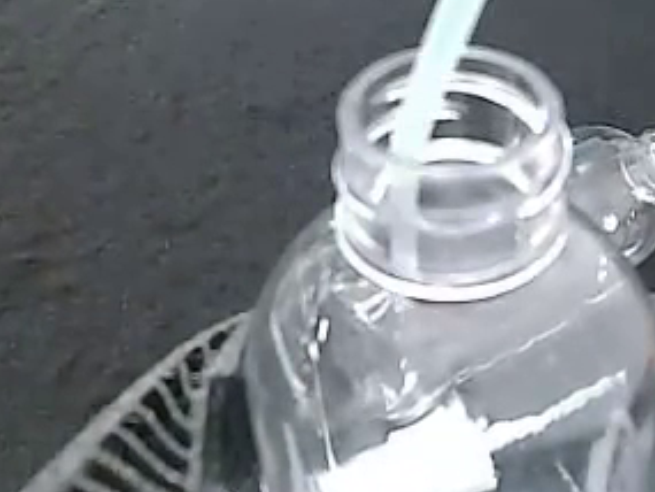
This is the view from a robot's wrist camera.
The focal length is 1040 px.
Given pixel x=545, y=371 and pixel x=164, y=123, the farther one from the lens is pixel x=164, y=123.
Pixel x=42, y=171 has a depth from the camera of 33 cm.
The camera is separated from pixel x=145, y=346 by 29 cm.
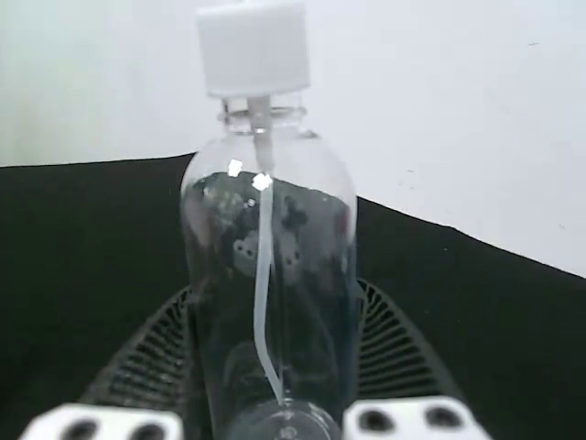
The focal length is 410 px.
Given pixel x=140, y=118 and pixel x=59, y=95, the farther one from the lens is pixel x=59, y=95.
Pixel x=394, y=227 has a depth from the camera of 31 cm.
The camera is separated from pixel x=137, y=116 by 61 cm.
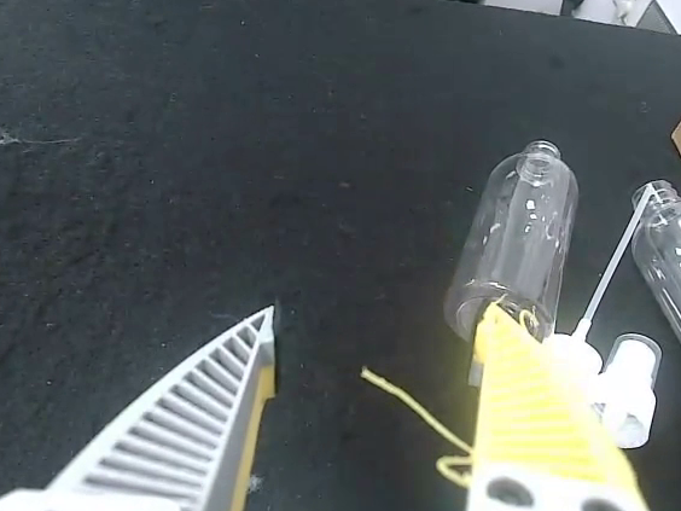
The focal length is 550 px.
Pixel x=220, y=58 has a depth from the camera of 32 cm.
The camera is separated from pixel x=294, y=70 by 33 cm.
